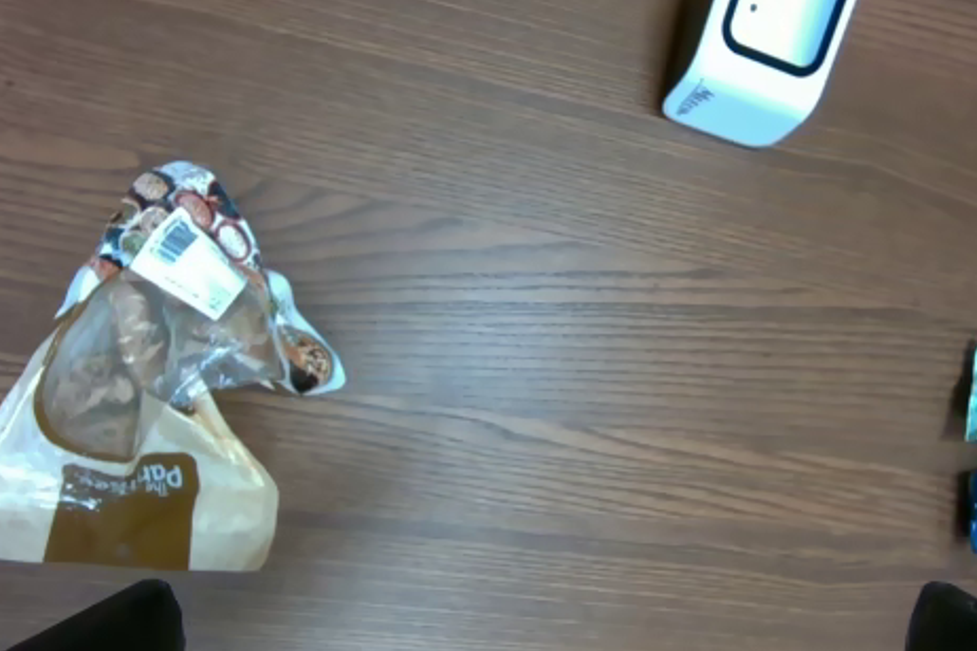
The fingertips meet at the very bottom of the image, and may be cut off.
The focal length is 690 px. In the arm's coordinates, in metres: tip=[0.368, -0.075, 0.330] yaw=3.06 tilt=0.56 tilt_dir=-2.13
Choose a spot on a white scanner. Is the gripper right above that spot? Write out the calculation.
White scanner: at (758, 45)
Where the gripper would land: (377, 451)
Error right in the image ≈ 0.217 m
Error up in the image ≈ 0.251 m
Image right, in the arm's axes = (cos(yaw), sin(yaw)) = (cos(3.06), sin(3.06)) = (-0.997, 0.082)
Image up, in the arm's axes = (-sin(yaw), cos(yaw)) = (-0.082, -0.997)
Move = error right × image right + error up × image up = 0.217 × (-0.997, 0.082) + 0.251 × (-0.082, -0.997) = (-0.237, -0.232) m
Goal = tip + move = (0.368, -0.075) + (-0.237, -0.232) = (0.131, -0.307) m
Length of the move = √((-0.237)² + (-0.232)²) = 0.332 m
Lined up (within 0.02 m)? 0.332 ≥ 0.02, so no
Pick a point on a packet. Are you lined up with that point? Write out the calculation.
Packet: at (111, 474)
Where the gripper would land: (377, 451)
Error right in the image ≈ -0.135 m
Error up in the image ≈ -0.008 m
Image right, in the arm's axes = (cos(yaw), sin(yaw)) = (cos(3.06), sin(3.06)) = (-0.997, 0.082)
Image up, in the arm's axes = (-sin(yaw), cos(yaw)) = (-0.082, -0.997)
Move = error right × image right + error up × image up = -0.135 × (-0.997, 0.082) + (-0.008) × (-0.082, -0.997) = (0.135, -0.003) m
Goal = tip + move = (0.368, -0.075) + (0.135, -0.003) = (0.503, -0.078) m
Length of the move = √(0.135² + (-0.003)²) = 0.135 m
Lined up (within 0.02 m)? 0.135 ≥ 0.02, so no
